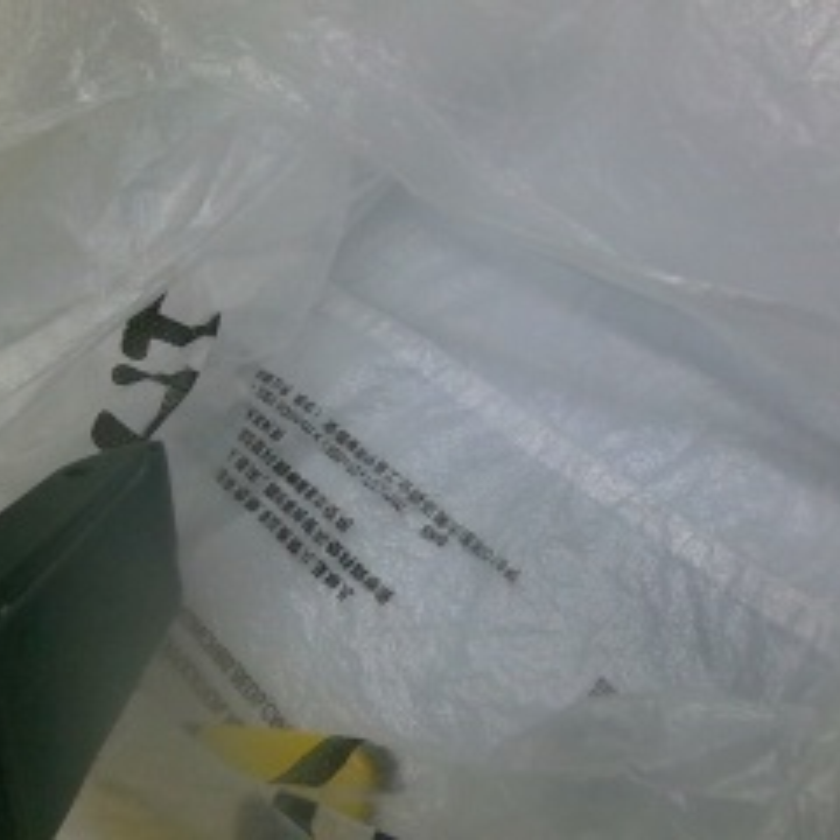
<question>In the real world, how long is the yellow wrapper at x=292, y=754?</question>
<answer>3.4 cm</answer>
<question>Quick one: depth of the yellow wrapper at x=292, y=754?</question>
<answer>13.0 cm</answer>
